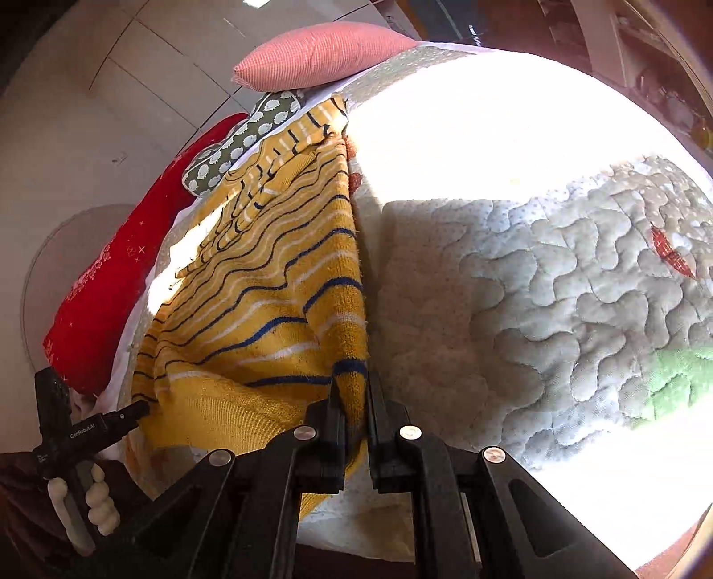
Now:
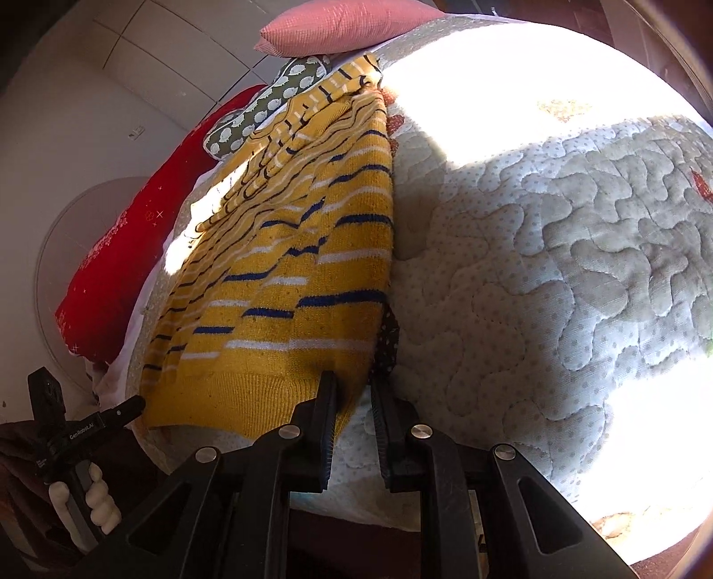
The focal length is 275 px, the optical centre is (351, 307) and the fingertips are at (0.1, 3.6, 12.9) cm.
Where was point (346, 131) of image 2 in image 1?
[310, 189]
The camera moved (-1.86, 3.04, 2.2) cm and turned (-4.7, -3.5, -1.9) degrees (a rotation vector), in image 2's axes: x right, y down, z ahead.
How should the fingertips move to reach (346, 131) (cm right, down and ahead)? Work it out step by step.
Match in image 1: (310, 189)
Lens distortion: too large to triangulate
Depth by eye ≈ 22.0 cm
Right of the camera ≈ -0.5 cm
Down from the camera ≈ -16.6 cm
Offset = (right, down, depth) - fingertips = (-0.5, -16.6, 22.0) - (0.1, 3.6, 12.9) = (-0.6, -20.2, 9.1) cm
Would closing now pinch that exact spot? no
